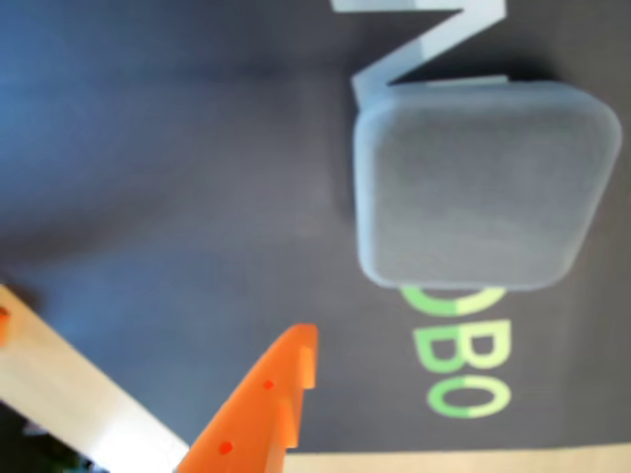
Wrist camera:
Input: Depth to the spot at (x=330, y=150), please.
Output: About 5 inches from the camera.
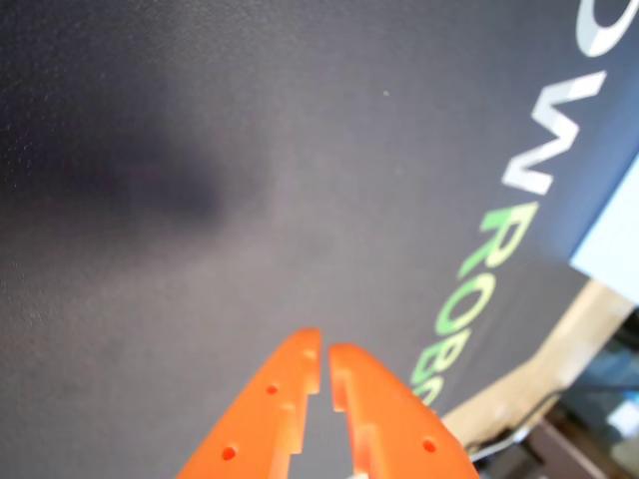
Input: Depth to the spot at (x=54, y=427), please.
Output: About 5 inches from the camera.
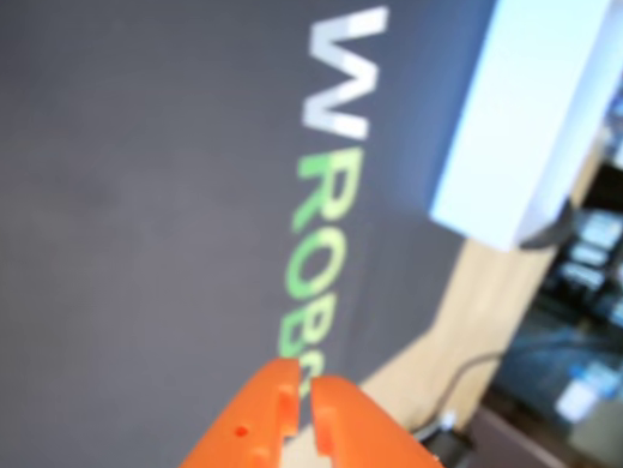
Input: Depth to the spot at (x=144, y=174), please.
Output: About 5 inches from the camera.
